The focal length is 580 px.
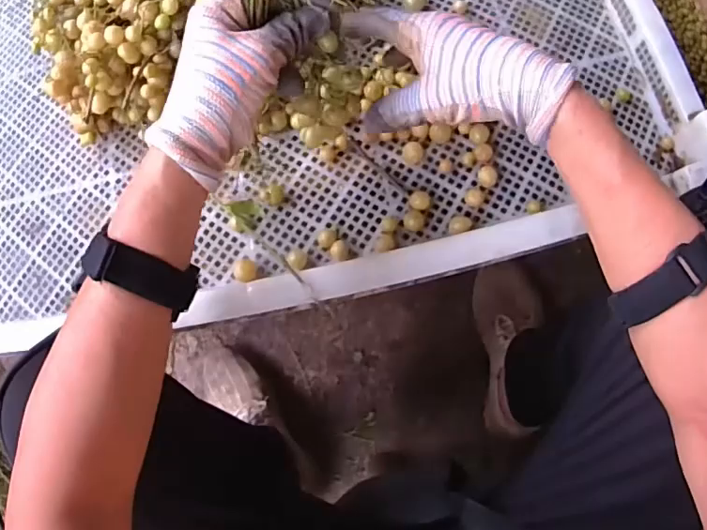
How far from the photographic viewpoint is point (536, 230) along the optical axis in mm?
418

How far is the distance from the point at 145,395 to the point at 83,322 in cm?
5.4

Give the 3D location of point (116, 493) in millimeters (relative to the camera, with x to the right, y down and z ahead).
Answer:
(-121, 127, 273)

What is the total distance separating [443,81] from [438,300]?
18.60 inches

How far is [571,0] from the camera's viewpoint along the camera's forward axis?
479 mm

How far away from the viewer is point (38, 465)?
247 millimetres

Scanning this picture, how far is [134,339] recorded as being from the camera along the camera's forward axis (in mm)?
279

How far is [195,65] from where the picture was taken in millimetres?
282

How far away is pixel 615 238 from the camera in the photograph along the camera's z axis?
0.299m

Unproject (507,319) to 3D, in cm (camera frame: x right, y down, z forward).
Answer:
(18.6, 6.9, 68.2)

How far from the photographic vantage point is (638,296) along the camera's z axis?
292 mm

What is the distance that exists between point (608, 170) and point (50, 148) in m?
0.472

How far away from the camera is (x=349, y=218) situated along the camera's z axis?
0.456 metres

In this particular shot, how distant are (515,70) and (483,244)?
0.493 ft

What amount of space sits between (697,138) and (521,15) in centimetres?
19.7

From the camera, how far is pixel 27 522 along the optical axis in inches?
9.35

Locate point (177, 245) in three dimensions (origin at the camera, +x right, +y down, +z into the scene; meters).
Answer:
(-0.094, -0.009, 0.300)
